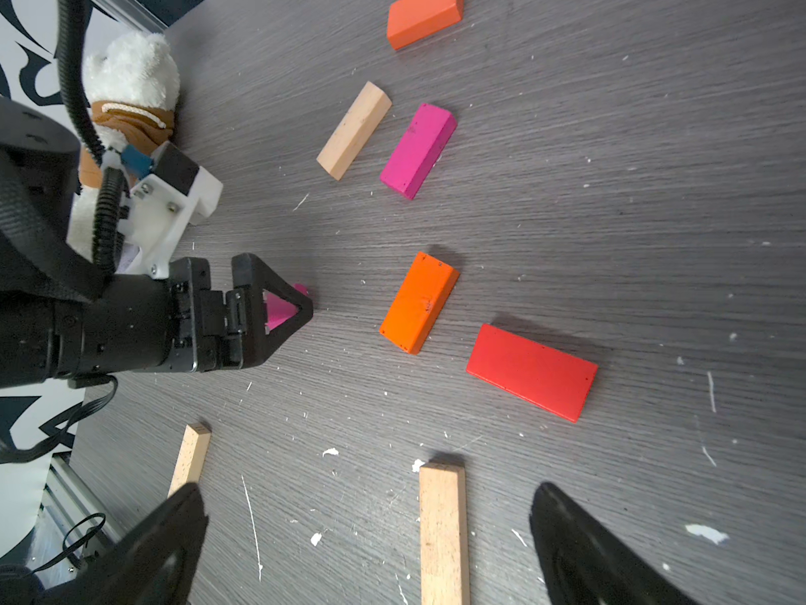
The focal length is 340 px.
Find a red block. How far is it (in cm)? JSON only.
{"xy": [547, 376], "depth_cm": 17.6}
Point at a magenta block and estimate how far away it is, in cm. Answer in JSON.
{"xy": [419, 147], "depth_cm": 24.4}
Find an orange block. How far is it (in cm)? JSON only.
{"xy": [423, 293], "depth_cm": 22.5}
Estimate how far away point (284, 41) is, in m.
0.39
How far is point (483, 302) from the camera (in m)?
0.22
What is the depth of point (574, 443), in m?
0.18
